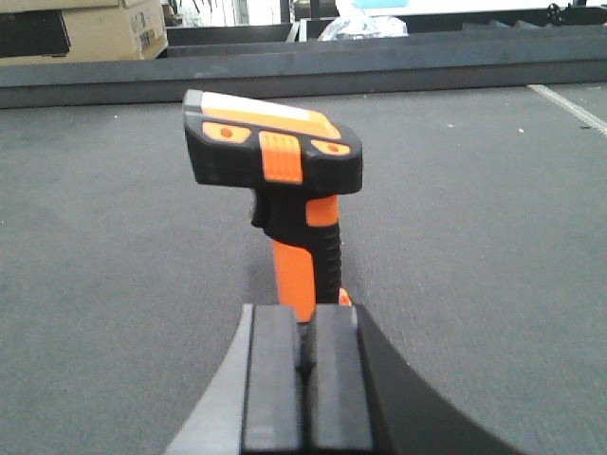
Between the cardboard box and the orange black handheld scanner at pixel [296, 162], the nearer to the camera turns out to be the orange black handheld scanner.
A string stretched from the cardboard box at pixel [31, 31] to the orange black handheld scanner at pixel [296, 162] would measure 82 centimetres.
